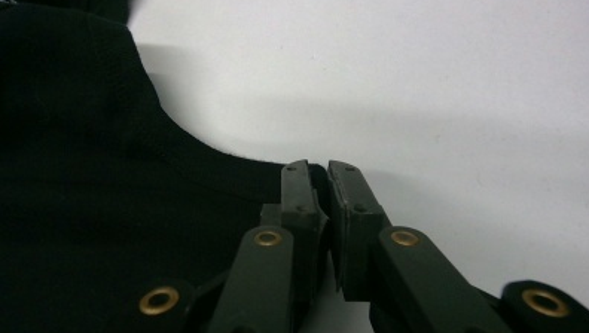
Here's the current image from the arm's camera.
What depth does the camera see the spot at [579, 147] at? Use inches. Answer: 4.8in
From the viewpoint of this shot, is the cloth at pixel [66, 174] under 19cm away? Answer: yep
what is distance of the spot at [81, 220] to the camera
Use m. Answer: 0.129m
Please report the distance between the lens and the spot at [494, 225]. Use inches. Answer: 4.6in
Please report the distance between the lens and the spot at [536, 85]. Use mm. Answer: 132mm
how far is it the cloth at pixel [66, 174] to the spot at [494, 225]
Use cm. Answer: 18.3cm
